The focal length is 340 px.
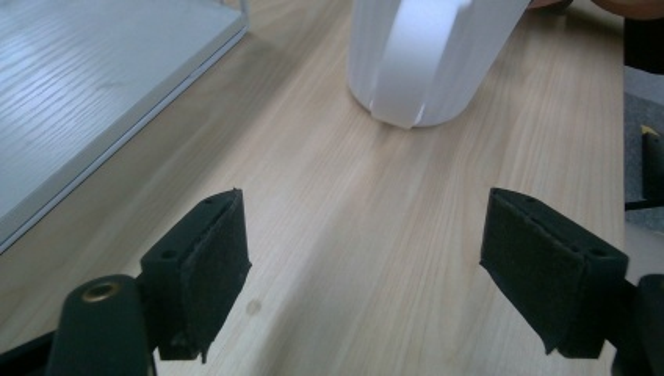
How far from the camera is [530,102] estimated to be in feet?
0.753

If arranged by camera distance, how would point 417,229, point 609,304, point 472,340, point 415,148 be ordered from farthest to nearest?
point 415,148, point 417,229, point 472,340, point 609,304

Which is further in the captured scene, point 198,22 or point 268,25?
point 268,25

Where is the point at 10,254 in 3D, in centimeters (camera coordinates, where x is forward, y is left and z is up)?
(14.5, 13.9, -2.9)

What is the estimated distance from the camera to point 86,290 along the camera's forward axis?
0.062 metres

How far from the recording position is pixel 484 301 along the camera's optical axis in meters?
0.155

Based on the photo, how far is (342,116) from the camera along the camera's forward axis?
0.681 feet

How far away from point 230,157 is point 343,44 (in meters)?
0.124

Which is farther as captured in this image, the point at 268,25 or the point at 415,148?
the point at 268,25

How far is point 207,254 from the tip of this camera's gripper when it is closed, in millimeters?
54

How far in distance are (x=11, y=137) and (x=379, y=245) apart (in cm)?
18.1

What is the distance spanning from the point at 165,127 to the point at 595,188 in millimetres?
249

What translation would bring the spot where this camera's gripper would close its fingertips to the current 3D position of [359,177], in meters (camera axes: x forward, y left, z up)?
(0.071, -0.005, 0.013)

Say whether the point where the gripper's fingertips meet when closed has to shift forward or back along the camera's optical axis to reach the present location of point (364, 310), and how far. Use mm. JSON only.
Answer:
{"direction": "forward", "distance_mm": 34}

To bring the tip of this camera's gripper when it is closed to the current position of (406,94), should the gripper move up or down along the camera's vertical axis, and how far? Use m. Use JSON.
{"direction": "up", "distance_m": 0.045}

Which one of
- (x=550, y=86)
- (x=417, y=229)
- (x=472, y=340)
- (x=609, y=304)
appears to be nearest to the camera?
(x=609, y=304)

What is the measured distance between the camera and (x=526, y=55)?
25.7 centimetres

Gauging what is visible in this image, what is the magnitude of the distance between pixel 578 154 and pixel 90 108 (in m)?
0.279

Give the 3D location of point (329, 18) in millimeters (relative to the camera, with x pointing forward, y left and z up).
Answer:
(260, 2, 131)

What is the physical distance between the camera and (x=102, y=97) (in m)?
0.176

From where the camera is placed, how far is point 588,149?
0.212 meters

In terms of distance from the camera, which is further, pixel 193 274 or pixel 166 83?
pixel 166 83

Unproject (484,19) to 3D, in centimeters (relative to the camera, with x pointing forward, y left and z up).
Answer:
(14.4, -6.5, 7.2)

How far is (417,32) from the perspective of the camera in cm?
12.1

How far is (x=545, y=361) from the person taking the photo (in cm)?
14.4

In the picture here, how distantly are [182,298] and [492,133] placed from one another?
0.202m

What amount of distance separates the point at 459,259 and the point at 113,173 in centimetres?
17.8
